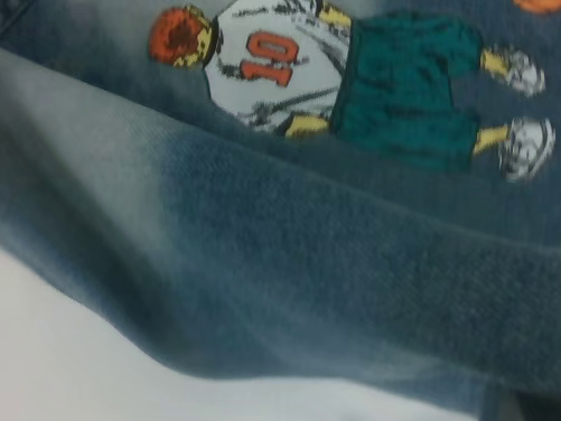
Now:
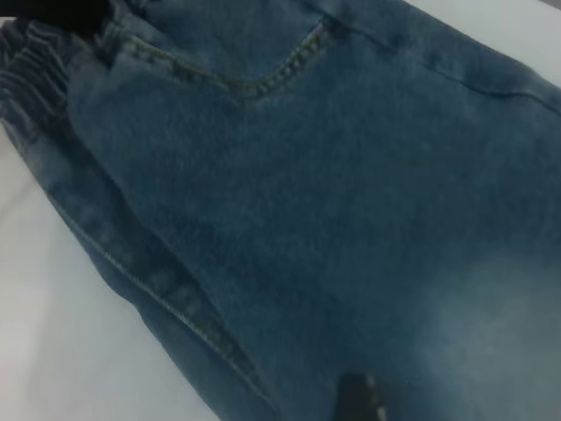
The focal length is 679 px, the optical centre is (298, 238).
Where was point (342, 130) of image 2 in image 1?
out of view
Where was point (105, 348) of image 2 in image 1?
out of view
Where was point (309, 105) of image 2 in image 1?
out of view
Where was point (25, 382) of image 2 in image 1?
out of view
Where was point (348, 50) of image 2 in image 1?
out of view
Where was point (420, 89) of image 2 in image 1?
out of view
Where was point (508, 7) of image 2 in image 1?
out of view
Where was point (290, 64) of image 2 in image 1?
out of view
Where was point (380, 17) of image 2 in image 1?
out of view
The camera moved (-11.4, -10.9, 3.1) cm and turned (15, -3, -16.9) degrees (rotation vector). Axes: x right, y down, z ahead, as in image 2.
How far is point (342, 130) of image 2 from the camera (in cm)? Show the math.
Same point in image 1: out of view, so can't triangulate
Estimated depth ≈ 35.2 cm
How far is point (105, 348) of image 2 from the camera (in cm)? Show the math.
Same point in image 1: out of view, so can't triangulate
Estimated depth ≈ 31.9 cm
